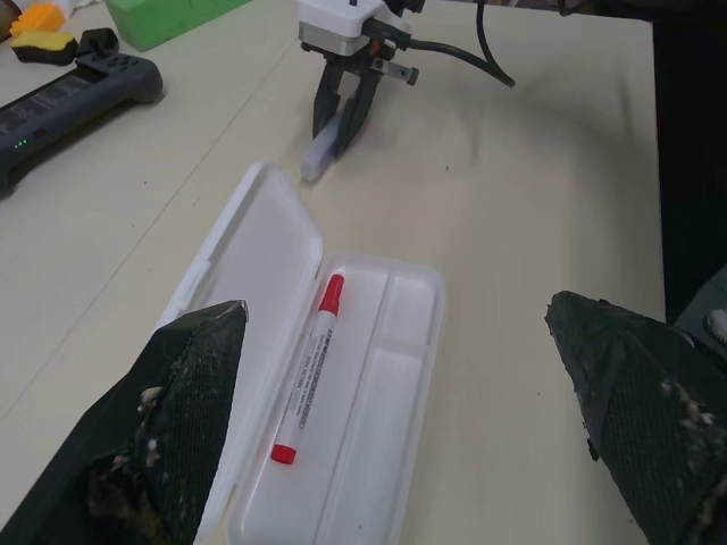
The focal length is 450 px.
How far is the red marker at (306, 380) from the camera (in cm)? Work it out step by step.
True size ≈ 12.5 cm
Edge pixels: (280, 462), (341, 276)
Size in pixels = sqrt((341 - 280)^2 + (462 - 276)^2) = 196 px
Depth = focal length * true size / size in pixels = 450 * 12.5 / 196 = 28.7 cm
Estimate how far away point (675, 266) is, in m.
0.318
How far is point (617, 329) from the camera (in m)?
0.077
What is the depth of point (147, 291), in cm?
32.4
